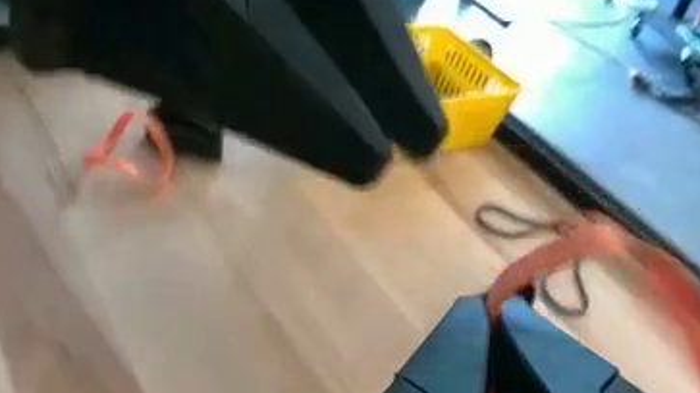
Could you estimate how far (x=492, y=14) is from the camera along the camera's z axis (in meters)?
3.203

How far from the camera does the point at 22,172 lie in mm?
381

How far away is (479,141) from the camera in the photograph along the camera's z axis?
1.616 feet

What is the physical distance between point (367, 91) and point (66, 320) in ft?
0.759

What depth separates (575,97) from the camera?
261.7cm

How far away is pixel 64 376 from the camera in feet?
0.931

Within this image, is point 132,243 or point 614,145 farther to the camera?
point 614,145

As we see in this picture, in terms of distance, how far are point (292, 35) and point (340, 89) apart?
13 mm

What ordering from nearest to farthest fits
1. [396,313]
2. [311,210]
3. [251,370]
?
[251,370]
[396,313]
[311,210]

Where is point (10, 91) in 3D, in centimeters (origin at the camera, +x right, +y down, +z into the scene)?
(-21.6, -6.7, 43.8)

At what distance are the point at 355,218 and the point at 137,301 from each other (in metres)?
0.139

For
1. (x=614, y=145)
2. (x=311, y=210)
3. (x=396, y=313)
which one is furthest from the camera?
(x=614, y=145)

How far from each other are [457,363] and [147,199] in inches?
13.09

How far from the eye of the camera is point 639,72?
9.719ft

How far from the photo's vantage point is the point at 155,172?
0.400 metres

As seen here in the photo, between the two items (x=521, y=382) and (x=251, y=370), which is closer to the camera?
(x=521, y=382)

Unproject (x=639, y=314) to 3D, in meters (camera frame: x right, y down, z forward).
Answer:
(0.184, 0.076, 0.376)

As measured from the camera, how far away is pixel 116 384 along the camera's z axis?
0.934ft

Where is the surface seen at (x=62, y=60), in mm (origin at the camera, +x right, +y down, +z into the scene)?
(-59, -28, 139)

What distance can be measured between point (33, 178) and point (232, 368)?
17.1cm

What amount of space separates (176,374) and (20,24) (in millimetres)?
200

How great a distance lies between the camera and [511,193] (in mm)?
454

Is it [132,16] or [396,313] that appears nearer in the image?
[132,16]
